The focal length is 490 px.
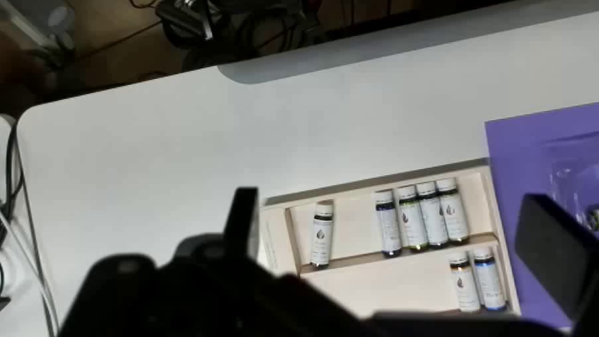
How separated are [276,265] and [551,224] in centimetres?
49.6

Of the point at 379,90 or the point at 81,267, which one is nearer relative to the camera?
the point at 379,90

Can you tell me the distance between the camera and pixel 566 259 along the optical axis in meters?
0.132

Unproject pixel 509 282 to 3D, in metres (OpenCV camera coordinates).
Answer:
(0.245, 0.133, 0.571)

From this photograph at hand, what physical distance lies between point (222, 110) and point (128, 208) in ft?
0.619

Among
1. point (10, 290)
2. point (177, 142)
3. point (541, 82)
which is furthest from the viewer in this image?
point (10, 290)

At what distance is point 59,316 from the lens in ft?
2.290

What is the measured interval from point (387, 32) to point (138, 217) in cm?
41.2

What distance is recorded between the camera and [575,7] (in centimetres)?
56.2

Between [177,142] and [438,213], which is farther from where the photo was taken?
[177,142]

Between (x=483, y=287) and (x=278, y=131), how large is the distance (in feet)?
1.030

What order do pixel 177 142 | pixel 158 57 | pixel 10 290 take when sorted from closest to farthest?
pixel 177 142, pixel 10 290, pixel 158 57

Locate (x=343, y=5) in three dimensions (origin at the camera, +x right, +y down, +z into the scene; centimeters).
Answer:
(11.2, -41.8, 123.3)

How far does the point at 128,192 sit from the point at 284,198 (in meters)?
0.220

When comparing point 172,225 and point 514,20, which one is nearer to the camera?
point 514,20

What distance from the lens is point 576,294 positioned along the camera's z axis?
12.9cm

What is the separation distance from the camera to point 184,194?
656 mm

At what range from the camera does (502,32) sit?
57.8 cm

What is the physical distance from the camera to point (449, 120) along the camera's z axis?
1.949 ft

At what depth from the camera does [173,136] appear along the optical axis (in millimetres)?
653

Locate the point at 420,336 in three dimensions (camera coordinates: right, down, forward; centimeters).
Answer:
(2.3, 3.2, 9.2)

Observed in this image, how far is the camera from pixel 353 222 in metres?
0.619
